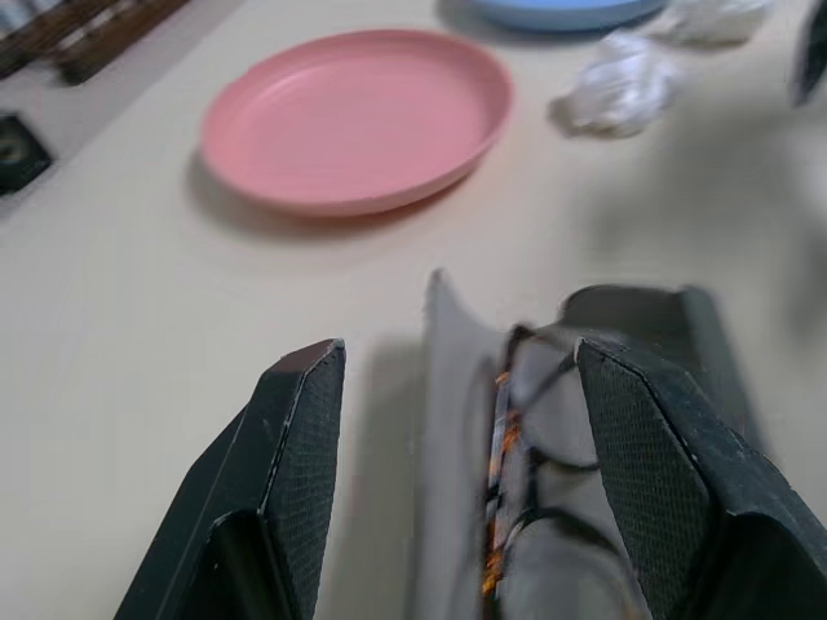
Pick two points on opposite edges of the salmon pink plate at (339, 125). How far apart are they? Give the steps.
Actual size ≈ 18.7 cm
Endpoints: (202, 144), (511, 103)
Apparent size = √((511 − 202)² + (144 − 103)²) = 312 px
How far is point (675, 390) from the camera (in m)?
0.07
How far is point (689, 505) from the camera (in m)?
0.06
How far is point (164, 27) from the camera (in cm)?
52.5
